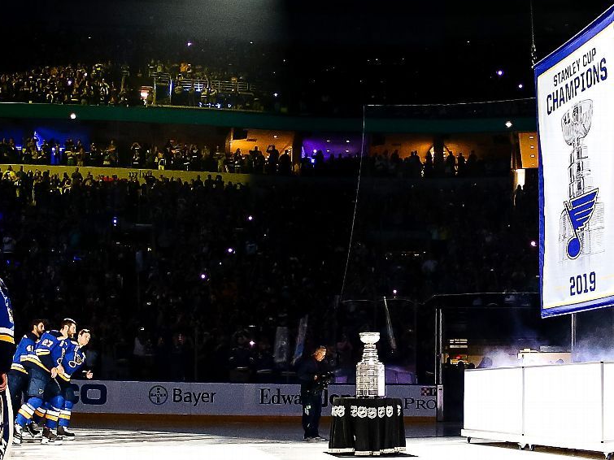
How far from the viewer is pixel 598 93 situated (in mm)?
12657

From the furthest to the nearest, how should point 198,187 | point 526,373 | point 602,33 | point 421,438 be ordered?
point 198,187, point 421,438, point 526,373, point 602,33

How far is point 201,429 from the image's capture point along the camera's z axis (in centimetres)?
1992

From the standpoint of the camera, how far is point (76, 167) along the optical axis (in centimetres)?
3226

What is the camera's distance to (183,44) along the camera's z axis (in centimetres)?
3629

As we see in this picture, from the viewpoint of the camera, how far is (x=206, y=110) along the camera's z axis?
33.7 metres

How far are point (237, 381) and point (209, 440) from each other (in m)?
6.28

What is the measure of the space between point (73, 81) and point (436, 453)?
76.4ft

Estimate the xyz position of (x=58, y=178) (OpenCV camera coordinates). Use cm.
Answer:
(-738, -154, 3108)

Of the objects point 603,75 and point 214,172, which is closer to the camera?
point 603,75

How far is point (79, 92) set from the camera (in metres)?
33.4

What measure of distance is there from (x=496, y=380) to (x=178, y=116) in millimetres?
19985

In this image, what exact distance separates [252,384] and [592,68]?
39.0 ft

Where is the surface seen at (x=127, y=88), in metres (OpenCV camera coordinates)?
(-5.79, -4.55, 33.83)

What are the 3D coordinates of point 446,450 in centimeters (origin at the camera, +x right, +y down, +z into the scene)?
(189, 300, 1456)

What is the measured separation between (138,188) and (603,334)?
17034 millimetres

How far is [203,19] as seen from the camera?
3672 cm

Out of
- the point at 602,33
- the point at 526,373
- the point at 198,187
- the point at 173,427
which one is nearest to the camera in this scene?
the point at 602,33

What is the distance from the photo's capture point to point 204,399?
22288mm

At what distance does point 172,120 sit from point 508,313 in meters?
15.6

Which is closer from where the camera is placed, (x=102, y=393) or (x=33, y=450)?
(x=33, y=450)

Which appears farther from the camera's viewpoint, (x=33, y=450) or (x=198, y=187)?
(x=198, y=187)

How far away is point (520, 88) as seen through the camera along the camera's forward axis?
34.5 metres
